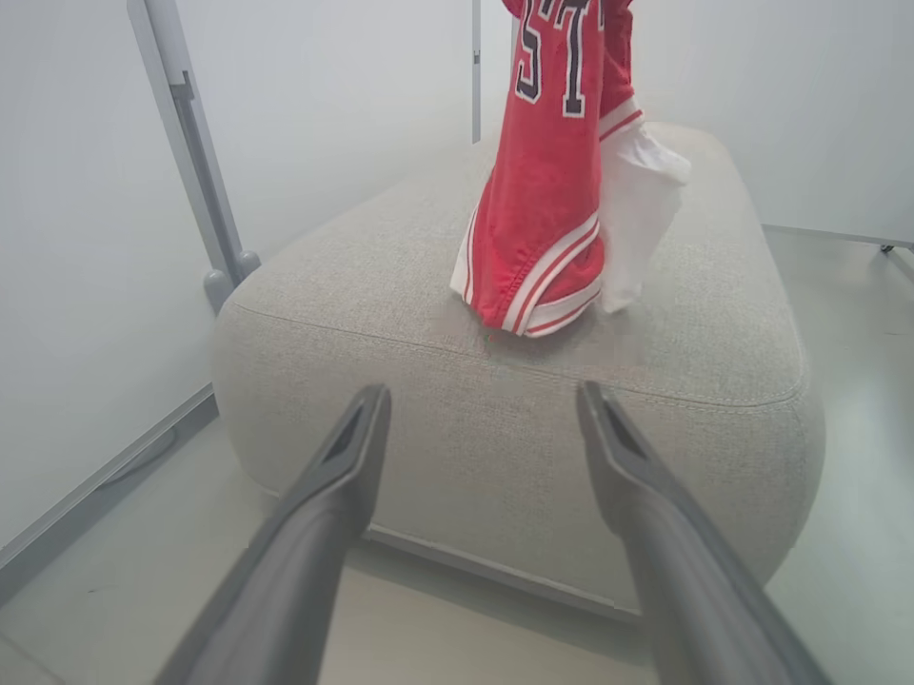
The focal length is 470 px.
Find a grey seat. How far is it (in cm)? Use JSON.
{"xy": [550, 429], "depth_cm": 34.8}
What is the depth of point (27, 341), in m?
0.489
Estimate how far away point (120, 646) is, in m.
0.490
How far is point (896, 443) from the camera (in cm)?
74.8
